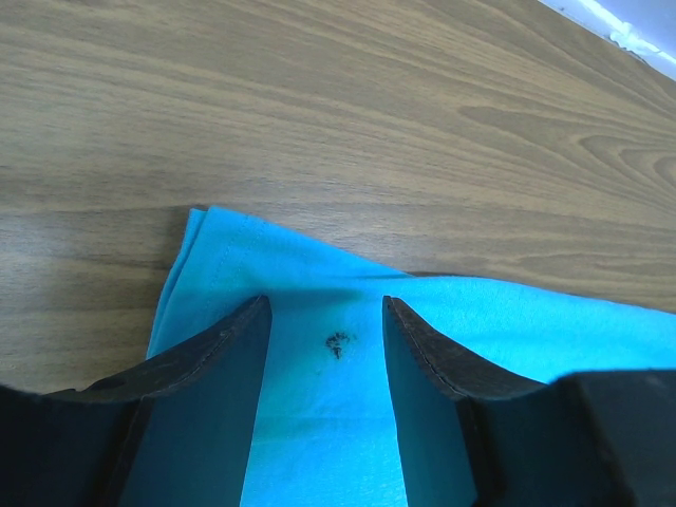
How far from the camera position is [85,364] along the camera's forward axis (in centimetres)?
12.7

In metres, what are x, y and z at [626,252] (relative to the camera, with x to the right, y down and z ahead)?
(0.195, -0.004, 0.279)

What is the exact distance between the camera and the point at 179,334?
13.7 centimetres

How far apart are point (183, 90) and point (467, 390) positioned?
0.13 m

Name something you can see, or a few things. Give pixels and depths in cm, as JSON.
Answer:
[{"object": "cloth", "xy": [317, 423], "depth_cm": 16.7}]

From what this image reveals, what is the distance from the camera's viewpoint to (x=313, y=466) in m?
0.17

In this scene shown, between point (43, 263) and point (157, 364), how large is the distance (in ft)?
0.21

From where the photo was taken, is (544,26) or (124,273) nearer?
(124,273)

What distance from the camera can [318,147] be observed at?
0.16 m

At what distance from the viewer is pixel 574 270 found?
0.25 metres

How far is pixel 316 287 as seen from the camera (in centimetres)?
16.1

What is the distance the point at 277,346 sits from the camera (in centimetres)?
15.7

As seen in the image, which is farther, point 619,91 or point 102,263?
point 619,91

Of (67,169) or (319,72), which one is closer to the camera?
(67,169)

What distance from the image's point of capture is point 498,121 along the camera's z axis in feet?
0.69

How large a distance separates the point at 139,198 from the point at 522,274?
0.19m

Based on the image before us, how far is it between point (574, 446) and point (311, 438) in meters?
0.15

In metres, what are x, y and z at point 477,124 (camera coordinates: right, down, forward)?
(0.068, -0.067, 0.203)
